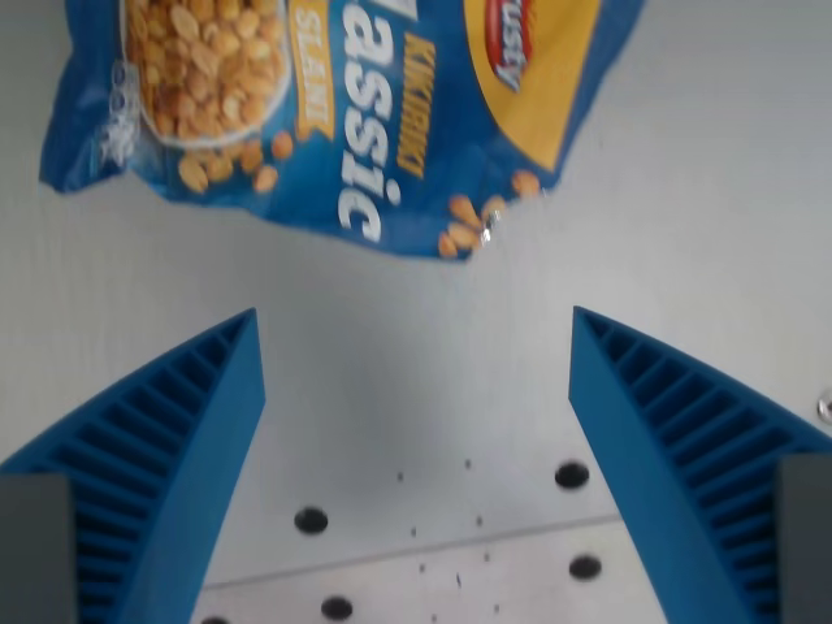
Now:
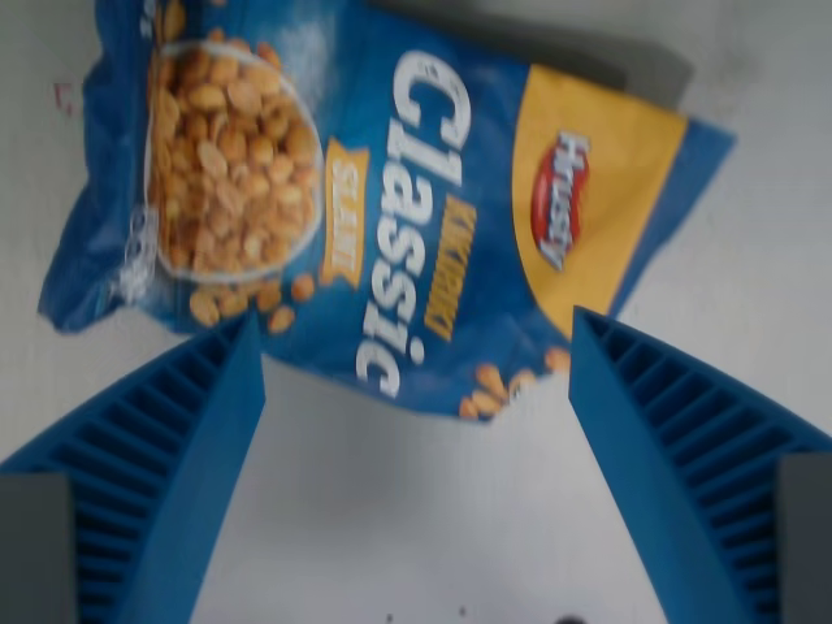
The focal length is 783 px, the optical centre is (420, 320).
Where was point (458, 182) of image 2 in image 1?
[414, 18]
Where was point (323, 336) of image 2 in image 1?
[305, 190]
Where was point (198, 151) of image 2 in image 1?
[171, 16]
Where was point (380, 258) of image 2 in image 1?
[350, 105]
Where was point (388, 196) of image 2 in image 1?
[350, 40]
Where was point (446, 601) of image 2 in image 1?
[451, 454]
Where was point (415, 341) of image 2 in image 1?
[391, 183]
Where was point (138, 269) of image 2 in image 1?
[124, 124]
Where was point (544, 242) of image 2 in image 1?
[500, 67]
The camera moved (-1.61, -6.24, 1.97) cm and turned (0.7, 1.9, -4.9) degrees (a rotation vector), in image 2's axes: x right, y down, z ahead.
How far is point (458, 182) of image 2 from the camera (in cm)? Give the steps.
Same point in image 1: (414, 18)
Lens distortion: small
Without the rotation = (414, 18) rotated by (-0.7, -1.9, 4.9) degrees = (413, 28)
Parallax in y = 28 - 182 = -154 px
Pixels from centre = 28 - 320 = -292 px
Depth = (focal length * move down - pixels from centre * move ahead) / parallax = (783 * (-6.24) - (-292) * 1.97) / (-154) = (-4885.92 - (-575.24)) / (-154) = -4310.68 / (-154) = 28.0 cm
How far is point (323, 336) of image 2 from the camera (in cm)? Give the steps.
Same point in image 1: (305, 190)
Lens distortion: small
Without the rotation = (305, 190) rotated by (-0.7, -1.9, 4.9) degrees = (290, 189)
Parallax in y = 189 - 336 = -147 px
Pixels from centre = 189 - 320 = -131 px
Depth = (focal length * move down - pixels from centre * move ahead) / parallax = (783 * (-6.24) - (-131) * 1.97) / (-147) = (-4885.92 - (-258.07)) / (-147) = -4627.85 / (-147) = 31.5 cm
